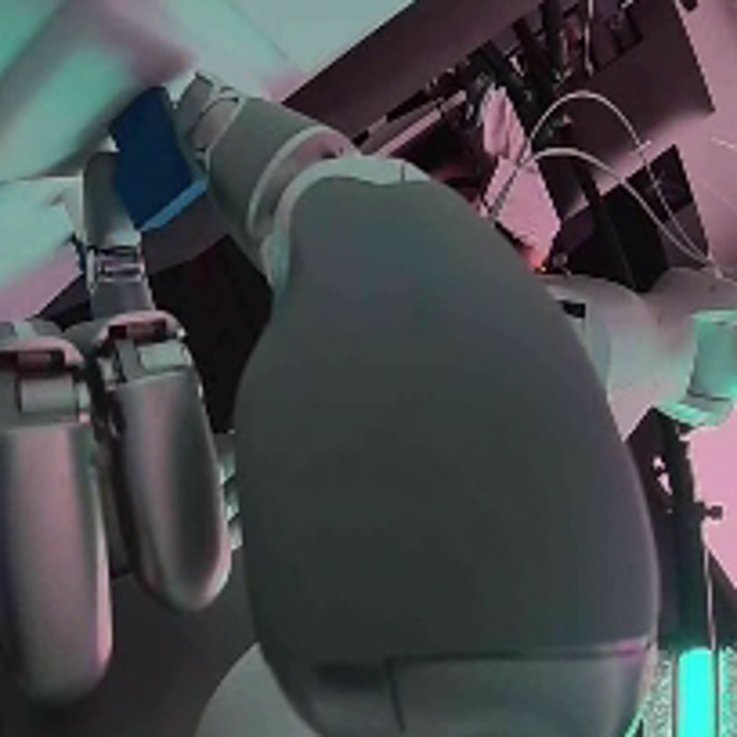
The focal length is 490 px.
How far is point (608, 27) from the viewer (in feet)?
3.981

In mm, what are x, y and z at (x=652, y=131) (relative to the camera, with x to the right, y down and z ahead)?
(834, -488, 1238)

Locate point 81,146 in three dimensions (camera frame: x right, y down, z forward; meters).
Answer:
(-0.079, -0.049, 0.112)

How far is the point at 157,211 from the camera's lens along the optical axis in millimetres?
117

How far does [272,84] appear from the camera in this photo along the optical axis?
17.6 centimetres

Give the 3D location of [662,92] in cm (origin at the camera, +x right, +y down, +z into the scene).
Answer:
(87.7, -57.4, 121.1)

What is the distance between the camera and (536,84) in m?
0.706

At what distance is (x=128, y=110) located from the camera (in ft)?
0.364

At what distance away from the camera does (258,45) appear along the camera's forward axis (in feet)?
0.451

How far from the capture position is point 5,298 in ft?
0.660

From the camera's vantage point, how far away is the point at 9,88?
0.073 meters

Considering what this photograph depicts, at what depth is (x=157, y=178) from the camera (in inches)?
4.48
